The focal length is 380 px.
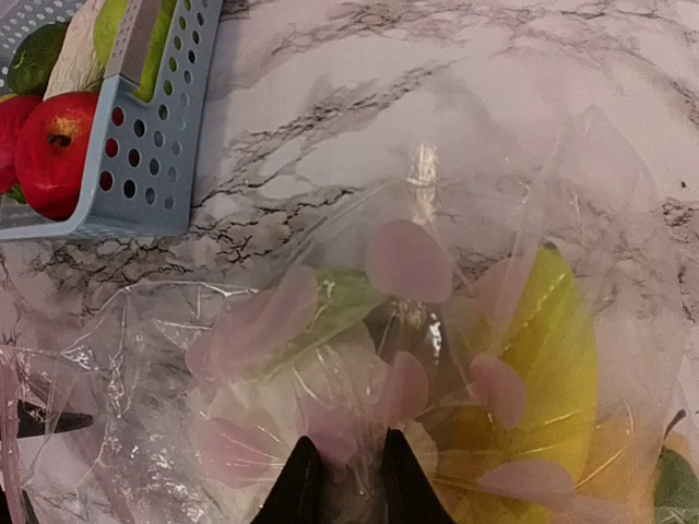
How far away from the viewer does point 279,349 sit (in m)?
0.106

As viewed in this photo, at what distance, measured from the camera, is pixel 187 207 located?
19.7cm

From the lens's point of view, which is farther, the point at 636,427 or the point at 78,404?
the point at 78,404

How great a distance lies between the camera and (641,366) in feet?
0.447

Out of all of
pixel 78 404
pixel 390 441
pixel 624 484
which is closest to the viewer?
pixel 390 441

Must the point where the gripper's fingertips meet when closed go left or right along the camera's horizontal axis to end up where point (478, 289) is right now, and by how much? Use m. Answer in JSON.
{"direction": "right", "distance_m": 0.058}

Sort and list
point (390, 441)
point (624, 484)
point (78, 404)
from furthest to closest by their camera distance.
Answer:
point (78, 404)
point (624, 484)
point (390, 441)

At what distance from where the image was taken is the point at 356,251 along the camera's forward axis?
0.176 meters

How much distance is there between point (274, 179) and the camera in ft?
0.626

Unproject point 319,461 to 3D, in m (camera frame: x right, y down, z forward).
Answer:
(-0.005, 0.049, 0.082)

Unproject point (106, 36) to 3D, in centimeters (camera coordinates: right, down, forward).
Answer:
(-13.6, -12.9, 16.2)

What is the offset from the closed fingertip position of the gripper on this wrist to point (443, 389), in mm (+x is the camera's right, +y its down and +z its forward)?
(39, 1, 48)

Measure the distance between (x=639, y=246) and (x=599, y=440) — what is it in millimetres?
96

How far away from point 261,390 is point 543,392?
0.376 ft

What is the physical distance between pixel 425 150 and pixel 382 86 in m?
0.042

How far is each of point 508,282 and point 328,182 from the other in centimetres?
9.7

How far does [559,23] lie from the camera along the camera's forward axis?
157 mm

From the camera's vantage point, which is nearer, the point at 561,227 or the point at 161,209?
the point at 561,227

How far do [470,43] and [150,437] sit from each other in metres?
0.299

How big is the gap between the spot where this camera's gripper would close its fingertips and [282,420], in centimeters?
2.0

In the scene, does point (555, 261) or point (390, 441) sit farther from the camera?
point (555, 261)

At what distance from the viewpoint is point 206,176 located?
20.2cm

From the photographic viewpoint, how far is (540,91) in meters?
0.159

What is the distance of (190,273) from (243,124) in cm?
8.9

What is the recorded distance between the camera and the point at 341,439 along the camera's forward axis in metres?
0.082

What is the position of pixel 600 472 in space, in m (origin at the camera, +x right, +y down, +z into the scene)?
(0.129, 0.106, 0.136)

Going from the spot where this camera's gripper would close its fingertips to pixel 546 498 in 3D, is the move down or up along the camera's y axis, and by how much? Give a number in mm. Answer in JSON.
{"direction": "down", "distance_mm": 56}
